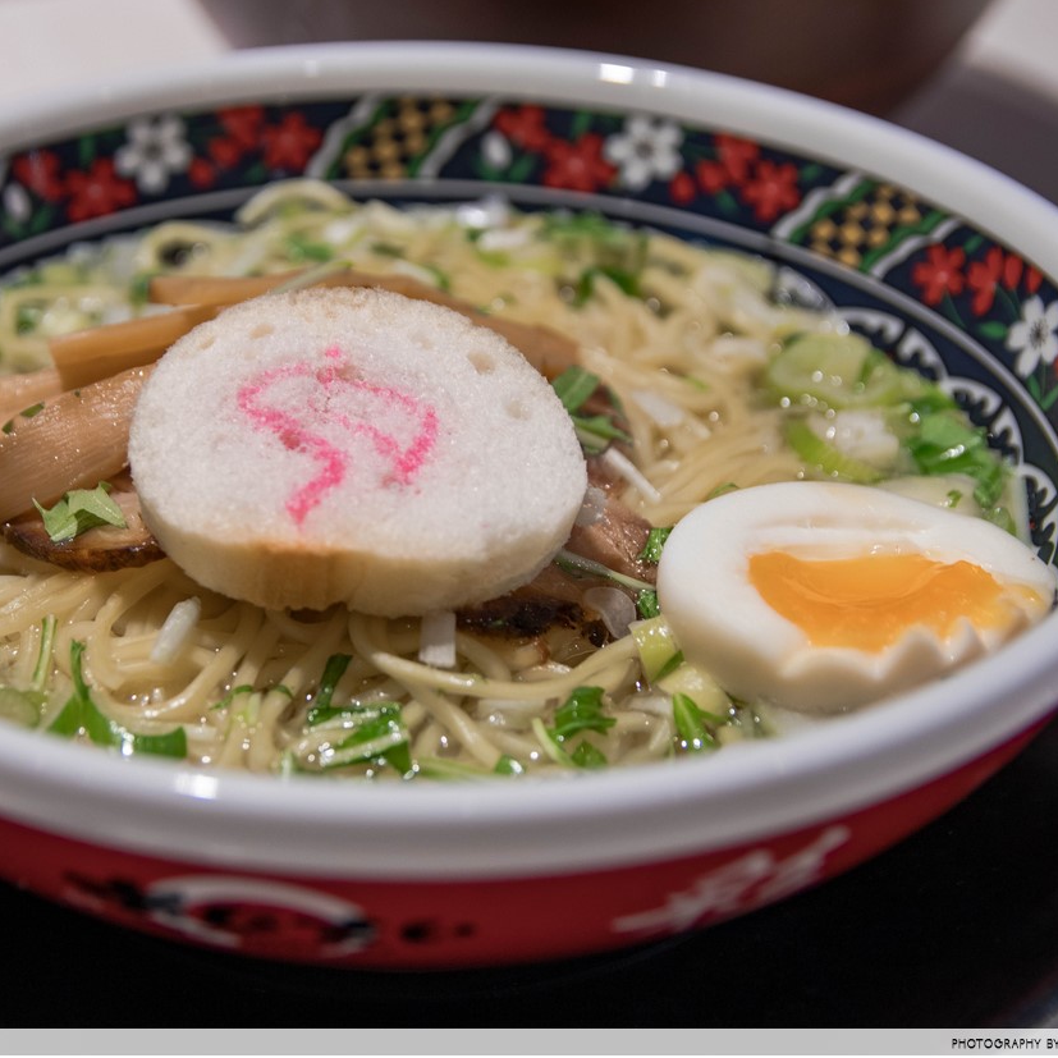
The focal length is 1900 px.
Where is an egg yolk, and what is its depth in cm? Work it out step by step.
Location: (878, 596)
Endpoints: (756, 590), (1036, 596)
Size in the image = √((1036 - 756)² + (596 - 590)²) = 280 px
Physical size ≈ 3.6 cm
Depth = focal length × physical size / size in the image = 1900 × 3.6 / 280 = 24.4 cm
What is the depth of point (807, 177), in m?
0.322
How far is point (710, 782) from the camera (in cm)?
19.2
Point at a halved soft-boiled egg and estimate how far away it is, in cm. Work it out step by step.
Location: (842, 590)
Endpoints: (658, 594), (1056, 590)
Size in the image = √((1056 - 658)² + (594 - 590)²) = 398 px
Physical size ≈ 5.2 cm
Depth = focal length × physical size / size in the image = 1900 × 5.2 / 398 = 24.8 cm
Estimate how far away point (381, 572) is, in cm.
23.4
